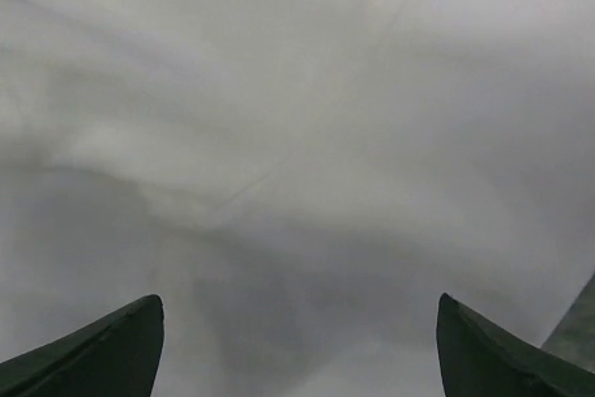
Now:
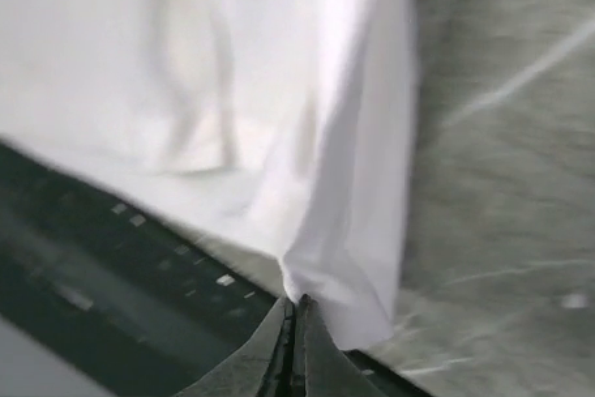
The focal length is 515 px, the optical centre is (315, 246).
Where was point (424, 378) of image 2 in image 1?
out of view
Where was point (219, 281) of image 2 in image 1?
out of view
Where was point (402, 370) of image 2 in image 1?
out of view
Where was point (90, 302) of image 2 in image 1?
out of view
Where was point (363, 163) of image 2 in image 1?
out of view
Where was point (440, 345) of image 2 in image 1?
out of view
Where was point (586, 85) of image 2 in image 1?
out of view
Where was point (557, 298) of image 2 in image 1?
out of view
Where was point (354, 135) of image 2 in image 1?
out of view
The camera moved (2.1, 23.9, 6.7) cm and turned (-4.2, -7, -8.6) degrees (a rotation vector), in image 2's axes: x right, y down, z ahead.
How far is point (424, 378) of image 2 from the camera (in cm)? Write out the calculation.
Same point in image 1: out of view, so can't triangulate
Depth ≈ 22.8 cm
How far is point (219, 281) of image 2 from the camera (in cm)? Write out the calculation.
Same point in image 1: out of view, so can't triangulate
Depth ≈ 24.5 cm
